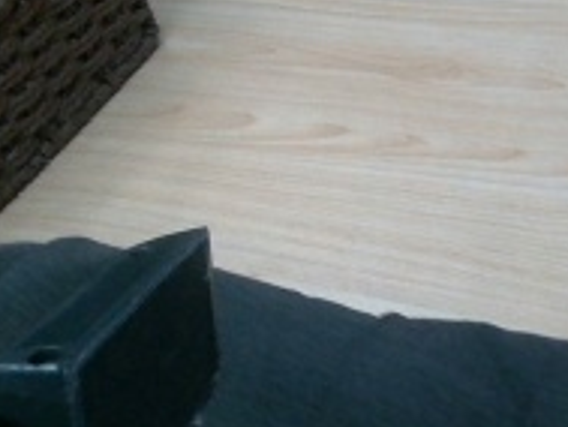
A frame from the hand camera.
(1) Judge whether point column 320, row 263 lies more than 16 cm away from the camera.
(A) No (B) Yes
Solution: B
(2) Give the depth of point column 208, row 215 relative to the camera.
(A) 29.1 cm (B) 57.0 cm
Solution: A
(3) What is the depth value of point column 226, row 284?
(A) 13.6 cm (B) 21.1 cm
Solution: B
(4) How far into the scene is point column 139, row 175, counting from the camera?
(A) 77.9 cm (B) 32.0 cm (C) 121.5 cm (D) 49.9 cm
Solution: B
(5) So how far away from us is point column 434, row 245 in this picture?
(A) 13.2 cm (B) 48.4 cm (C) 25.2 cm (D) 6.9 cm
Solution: C
